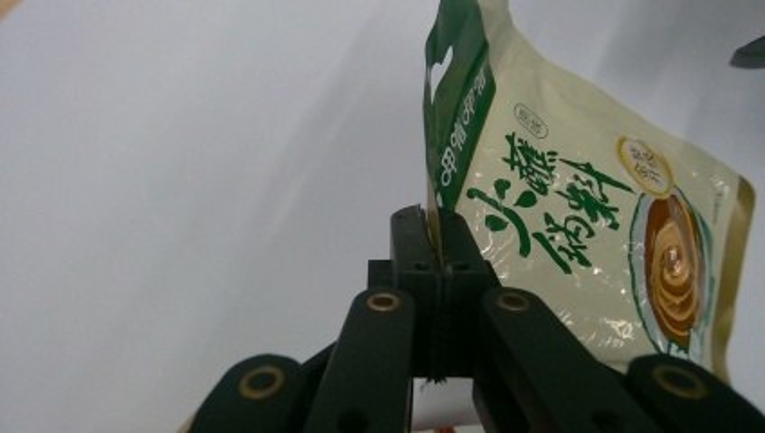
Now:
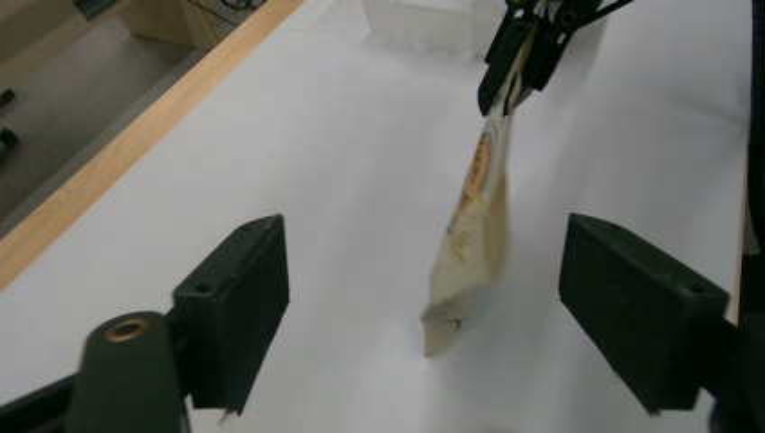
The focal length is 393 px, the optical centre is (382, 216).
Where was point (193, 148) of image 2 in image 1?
out of view
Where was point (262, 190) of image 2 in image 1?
[238, 23]
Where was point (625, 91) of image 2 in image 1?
out of view
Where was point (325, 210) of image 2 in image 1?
[335, 55]
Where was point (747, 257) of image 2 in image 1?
out of view
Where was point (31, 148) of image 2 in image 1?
out of view
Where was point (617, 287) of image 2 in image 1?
on the gripper
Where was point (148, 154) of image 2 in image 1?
out of view
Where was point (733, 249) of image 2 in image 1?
out of view
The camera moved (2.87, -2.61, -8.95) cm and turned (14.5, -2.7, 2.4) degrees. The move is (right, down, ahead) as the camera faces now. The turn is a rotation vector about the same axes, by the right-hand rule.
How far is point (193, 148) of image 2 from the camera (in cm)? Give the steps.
In image 1: out of view, so can't triangulate
Depth ≈ 38.9 cm
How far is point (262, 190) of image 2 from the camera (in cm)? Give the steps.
In image 1: (238, 23)
Lens distortion: small
With the camera's turn undone = (238, 23) rotated by (-14.5, 2.7, -2.4) degrees = (264, 142)
Disparity in y = 142 - 190 = -48 px
Pixels from centre = 142 - 216 = -74 px
Depth = (focal length · move down - pixels from centre · move ahead) / disparity = (393 · (-2.61) - (-74) · (-8.95)) / (-48) = (-1025.73 - 662.3) / (-48) = -1688.03 / (-48) = 35.2 cm
